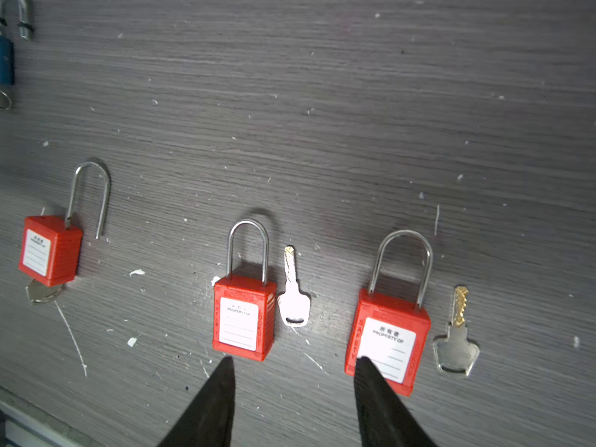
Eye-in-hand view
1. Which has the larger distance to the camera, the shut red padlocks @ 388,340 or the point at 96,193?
The point at 96,193.
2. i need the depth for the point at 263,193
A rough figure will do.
0.17 metres.
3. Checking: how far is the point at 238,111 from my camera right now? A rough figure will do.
0.17 metres.
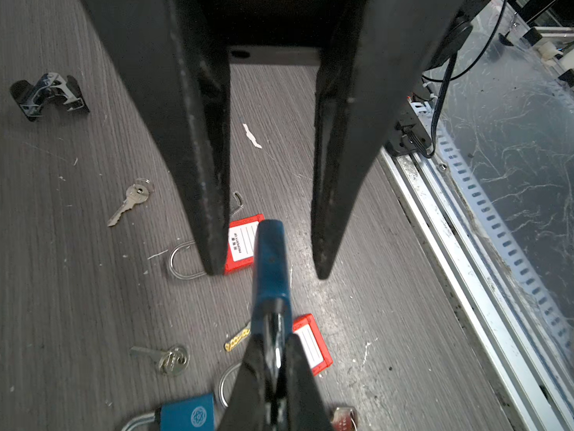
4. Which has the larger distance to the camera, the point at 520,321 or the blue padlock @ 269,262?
The point at 520,321.
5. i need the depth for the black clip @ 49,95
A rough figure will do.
0.23 metres.
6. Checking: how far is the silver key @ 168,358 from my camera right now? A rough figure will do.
0.19 metres.
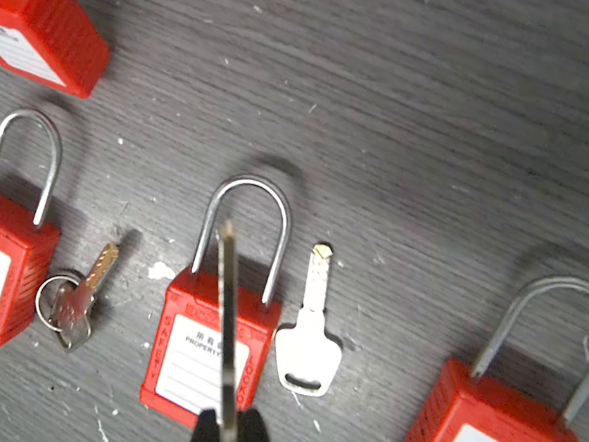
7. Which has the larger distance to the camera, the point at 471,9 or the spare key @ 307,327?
The spare key @ 307,327.
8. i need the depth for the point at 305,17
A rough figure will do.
0.15 metres.
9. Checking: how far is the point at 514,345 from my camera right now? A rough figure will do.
0.17 metres.
